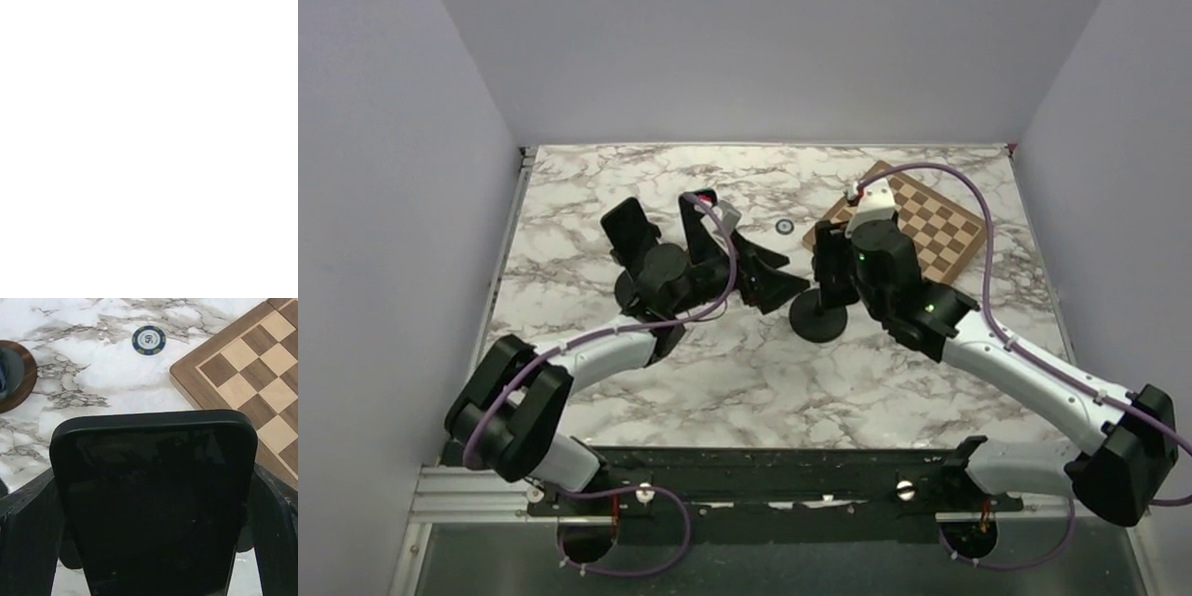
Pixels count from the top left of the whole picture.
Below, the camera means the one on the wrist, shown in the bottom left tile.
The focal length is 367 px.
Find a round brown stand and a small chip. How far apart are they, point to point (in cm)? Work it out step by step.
Round brown stand: pixel (13, 372), depth ≈ 41.0 cm
Small chip: pixel (149, 340), depth ≈ 43.3 cm
Offset across the image ≈ 15.7 cm
Depth offset = 43.3 − 41.0 = 2.3 cm
Straight-line distance = √(offset across the image² + depth offset²) = √(15.7² + 2.3²) = 15.9 cm
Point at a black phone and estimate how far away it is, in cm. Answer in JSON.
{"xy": [153, 518], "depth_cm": 14.3}
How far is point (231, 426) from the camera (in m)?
0.12
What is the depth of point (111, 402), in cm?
40.9
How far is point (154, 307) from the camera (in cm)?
45.2
